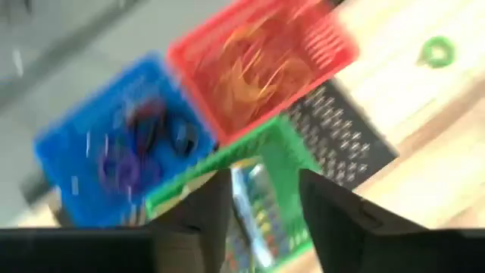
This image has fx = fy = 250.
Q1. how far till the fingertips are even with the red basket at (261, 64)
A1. roughly 18.9 cm

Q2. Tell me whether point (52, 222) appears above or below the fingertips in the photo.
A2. below

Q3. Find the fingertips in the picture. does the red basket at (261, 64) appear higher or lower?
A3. higher

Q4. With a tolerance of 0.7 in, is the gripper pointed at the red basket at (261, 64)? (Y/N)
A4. N

